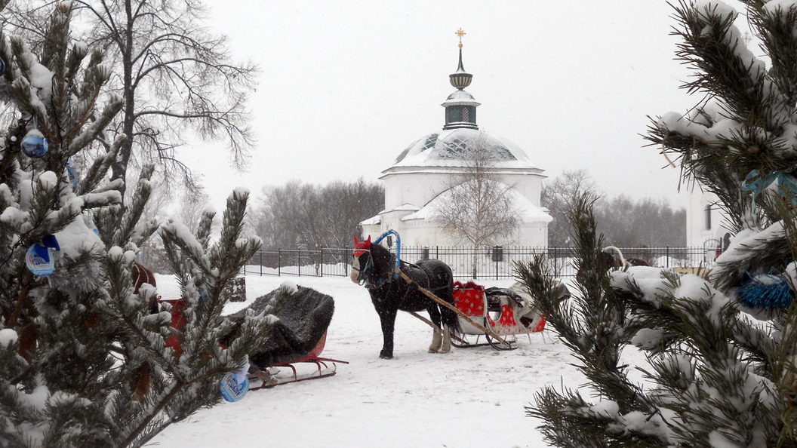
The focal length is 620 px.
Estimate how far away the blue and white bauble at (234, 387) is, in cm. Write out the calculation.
Edge pixels: (232, 372), (232, 402)
Real size ≈ 13.6 cm
Size in the image = 402 − 372 = 30 px
Distance = focal length × real size ÷ size in the image = 620 × 13.6 ÷ 30 = 281.1 cm
